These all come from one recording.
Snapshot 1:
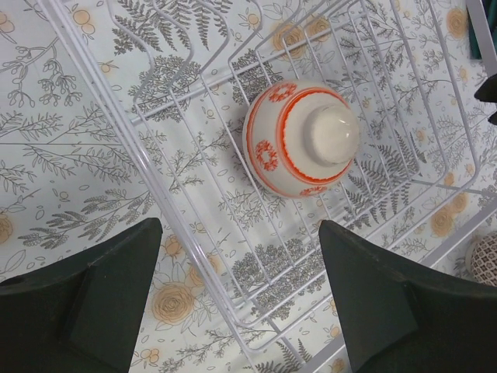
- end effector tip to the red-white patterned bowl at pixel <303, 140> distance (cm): 11.8
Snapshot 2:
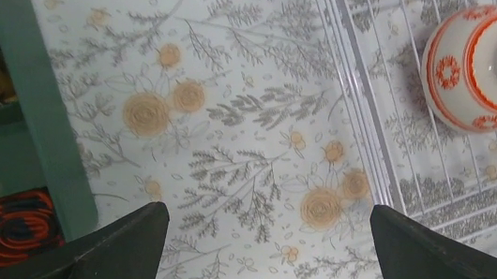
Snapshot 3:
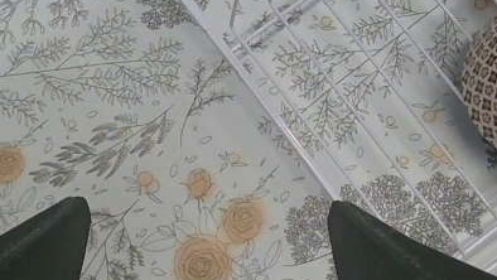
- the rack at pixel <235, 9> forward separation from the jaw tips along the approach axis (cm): 22.4
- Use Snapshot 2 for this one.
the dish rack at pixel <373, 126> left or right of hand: right
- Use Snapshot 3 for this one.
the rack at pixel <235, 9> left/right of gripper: right
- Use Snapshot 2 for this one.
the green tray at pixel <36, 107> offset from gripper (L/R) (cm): 16.2 to the left
